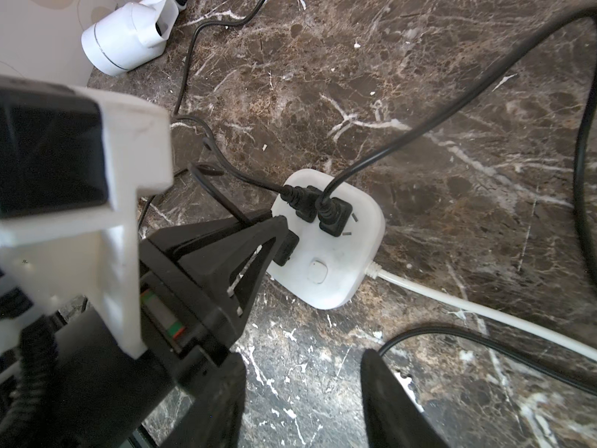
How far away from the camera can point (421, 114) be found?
0.218m

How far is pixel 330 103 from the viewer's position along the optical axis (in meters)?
0.260

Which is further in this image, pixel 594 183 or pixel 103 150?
pixel 594 183

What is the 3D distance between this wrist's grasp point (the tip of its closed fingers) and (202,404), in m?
0.039

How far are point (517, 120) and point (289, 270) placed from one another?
20.7 centimetres

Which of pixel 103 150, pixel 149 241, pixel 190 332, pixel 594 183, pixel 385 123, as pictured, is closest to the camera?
pixel 103 150

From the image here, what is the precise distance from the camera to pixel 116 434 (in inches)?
4.15

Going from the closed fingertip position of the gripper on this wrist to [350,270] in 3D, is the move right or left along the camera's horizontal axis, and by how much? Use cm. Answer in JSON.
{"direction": "right", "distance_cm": 3.9}

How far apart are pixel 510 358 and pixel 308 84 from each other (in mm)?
284

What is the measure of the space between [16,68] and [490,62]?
29.90 inches

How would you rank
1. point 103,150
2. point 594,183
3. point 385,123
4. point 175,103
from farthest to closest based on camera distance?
point 175,103, point 385,123, point 594,183, point 103,150

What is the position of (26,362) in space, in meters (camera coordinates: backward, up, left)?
(-0.088, -0.045, 0.095)

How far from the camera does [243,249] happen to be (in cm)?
14.3

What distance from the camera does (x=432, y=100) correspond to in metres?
0.216

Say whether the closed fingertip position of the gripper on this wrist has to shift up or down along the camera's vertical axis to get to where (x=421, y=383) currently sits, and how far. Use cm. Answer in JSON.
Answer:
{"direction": "down", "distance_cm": 6.1}

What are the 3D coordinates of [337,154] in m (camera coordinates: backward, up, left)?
(-0.247, 0.065, -0.039)

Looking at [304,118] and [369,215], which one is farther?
[304,118]

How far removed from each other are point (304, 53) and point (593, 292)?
31.2cm

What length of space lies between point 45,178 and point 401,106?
24.4 centimetres

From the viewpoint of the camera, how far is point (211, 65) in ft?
1.161

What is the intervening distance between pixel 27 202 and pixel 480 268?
0.783ft

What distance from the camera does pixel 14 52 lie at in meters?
0.470

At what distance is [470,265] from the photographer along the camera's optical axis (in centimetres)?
18.5

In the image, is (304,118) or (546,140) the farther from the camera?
(304,118)

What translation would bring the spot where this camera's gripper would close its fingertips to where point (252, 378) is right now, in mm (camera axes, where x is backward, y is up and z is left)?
(-154, -92, 47)

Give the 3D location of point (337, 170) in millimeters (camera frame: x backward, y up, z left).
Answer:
(-244, 49, -38)

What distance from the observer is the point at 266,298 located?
0.256 m
